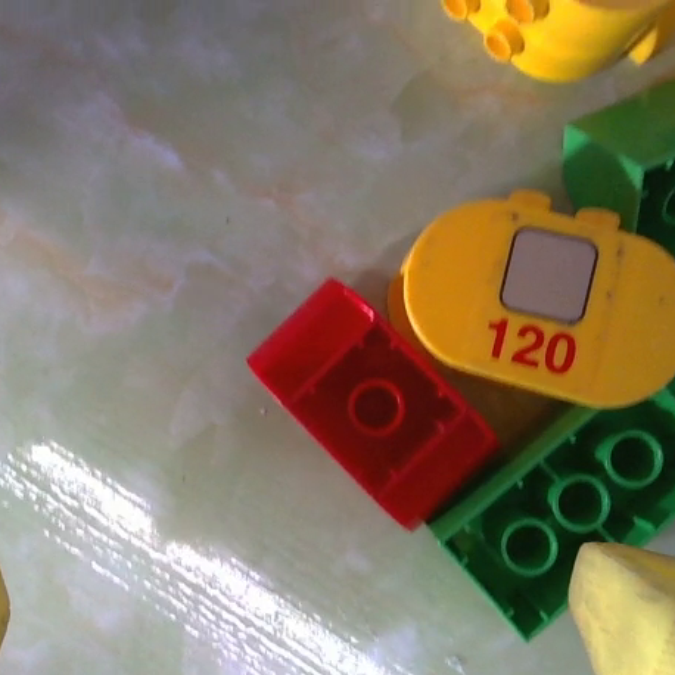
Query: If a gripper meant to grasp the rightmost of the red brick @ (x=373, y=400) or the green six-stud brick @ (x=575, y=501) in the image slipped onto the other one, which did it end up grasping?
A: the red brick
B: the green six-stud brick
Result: A
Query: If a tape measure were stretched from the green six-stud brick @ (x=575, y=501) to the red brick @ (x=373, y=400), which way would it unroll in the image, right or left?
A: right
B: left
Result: B
